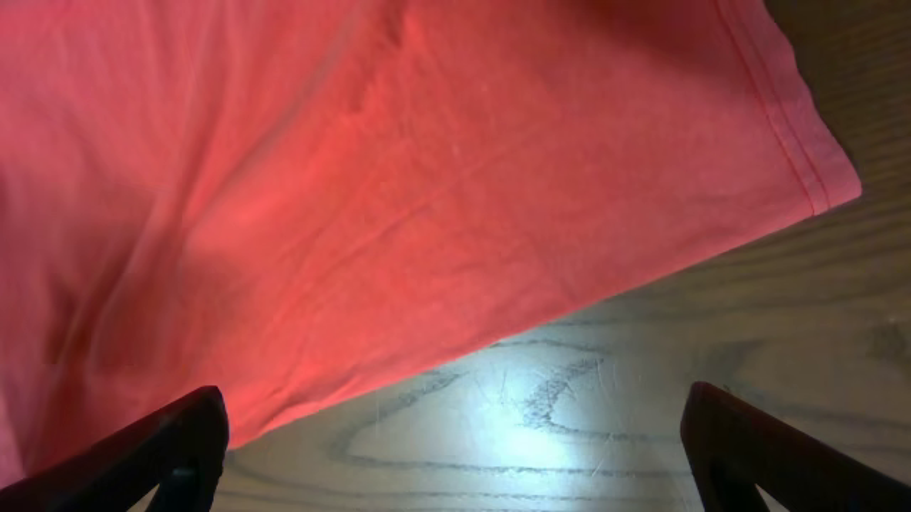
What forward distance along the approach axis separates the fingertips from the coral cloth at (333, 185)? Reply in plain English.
For the fingertips to be even with the coral cloth, the arm must advance 199 mm.
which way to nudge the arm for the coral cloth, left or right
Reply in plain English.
The coral cloth lies to the gripper's left.
